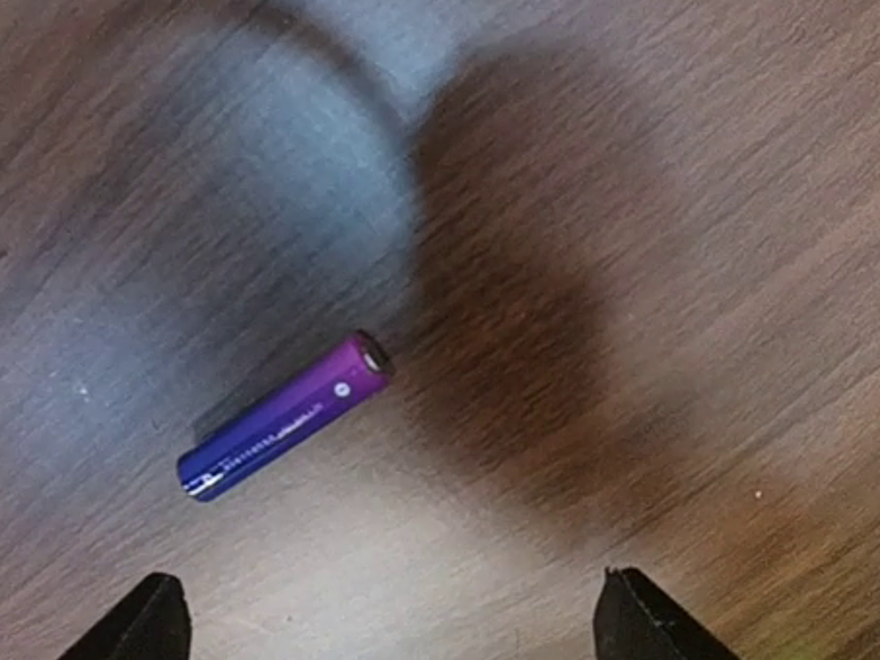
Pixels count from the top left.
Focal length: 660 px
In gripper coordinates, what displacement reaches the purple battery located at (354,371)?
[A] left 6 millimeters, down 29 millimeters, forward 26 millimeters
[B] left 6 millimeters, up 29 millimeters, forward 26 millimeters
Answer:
B
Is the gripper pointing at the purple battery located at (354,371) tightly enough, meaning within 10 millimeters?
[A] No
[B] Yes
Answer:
A
